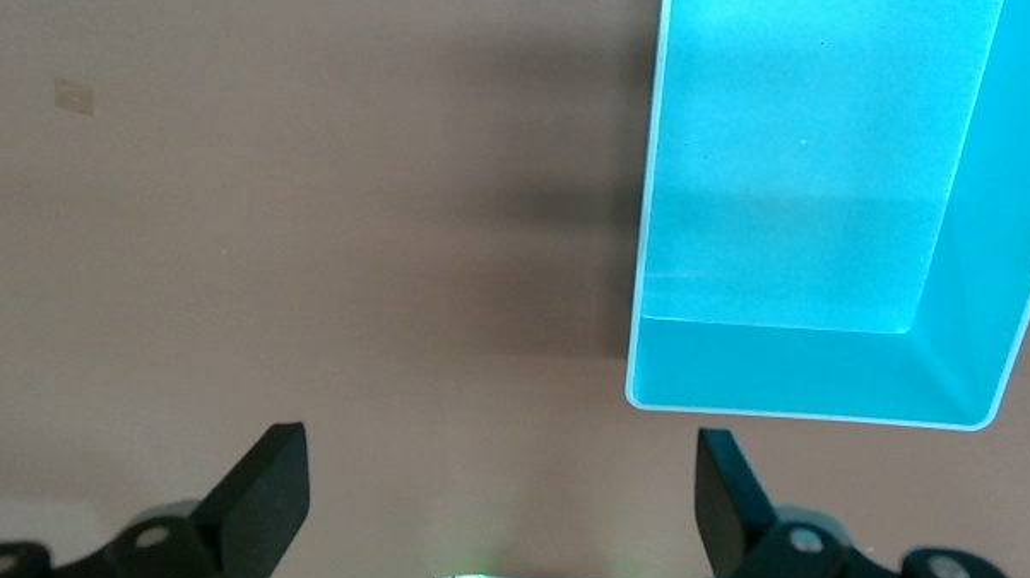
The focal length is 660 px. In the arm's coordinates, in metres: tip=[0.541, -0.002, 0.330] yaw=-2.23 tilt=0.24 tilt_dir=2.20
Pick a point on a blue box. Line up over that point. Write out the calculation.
Blue box: at (876, 74)
Where the gripper would land: (561, 131)
Gap right in the picture: about 0.217 m
Gap up in the picture: about 0.040 m
Picture right, in the arm's axes = (cos(yaw), sin(yaw)) = (cos(-2.23), sin(-2.23)) = (-0.612, -0.790)
Picture up, in the arm's axes = (-sin(yaw), cos(yaw)) = (0.790, -0.612)
Move = gap right * picture right + gap up * picture up = 0.217 * (-0.612, -0.790) + 0.040 * (0.790, -0.612) = (-0.101, -0.196) m
New position = tip + move = (0.541, -0.002) + (-0.101, -0.196) = (0.440, -0.198) m
Length of the move = sqrt((-0.101)^2 + (-0.196)^2) = 0.220 m
Lined up to begin with (within 0.02 m)? 0.220 >= 0.02, so no
